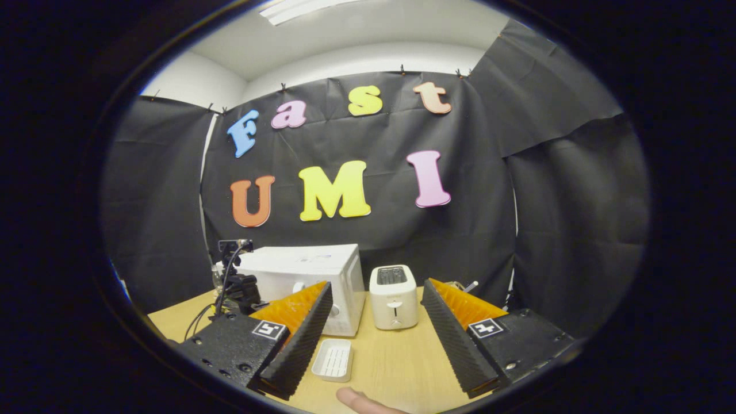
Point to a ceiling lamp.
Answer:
(305, 8)

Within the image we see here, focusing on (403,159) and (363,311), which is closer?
(363,311)

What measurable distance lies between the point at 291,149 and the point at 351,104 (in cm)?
45.6

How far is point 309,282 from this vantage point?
0.384 meters

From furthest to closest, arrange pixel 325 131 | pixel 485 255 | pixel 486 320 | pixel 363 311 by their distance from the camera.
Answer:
pixel 325 131 → pixel 485 255 → pixel 363 311 → pixel 486 320

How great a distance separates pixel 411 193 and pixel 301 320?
804 millimetres

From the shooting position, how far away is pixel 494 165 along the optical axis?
769 millimetres

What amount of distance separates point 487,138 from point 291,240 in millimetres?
1206

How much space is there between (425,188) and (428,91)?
704mm

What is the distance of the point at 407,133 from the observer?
85.6cm

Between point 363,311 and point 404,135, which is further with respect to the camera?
point 404,135

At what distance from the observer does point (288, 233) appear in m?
0.873

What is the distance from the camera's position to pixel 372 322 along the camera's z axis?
0.477 m

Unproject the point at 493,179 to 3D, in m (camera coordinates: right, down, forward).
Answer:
(0.612, -0.178, 0.768)

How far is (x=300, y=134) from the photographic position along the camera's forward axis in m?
0.910

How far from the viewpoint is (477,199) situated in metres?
0.786

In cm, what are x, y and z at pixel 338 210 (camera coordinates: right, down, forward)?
(-15.2, -0.1, 87.1)

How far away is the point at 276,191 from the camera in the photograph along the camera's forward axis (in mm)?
888
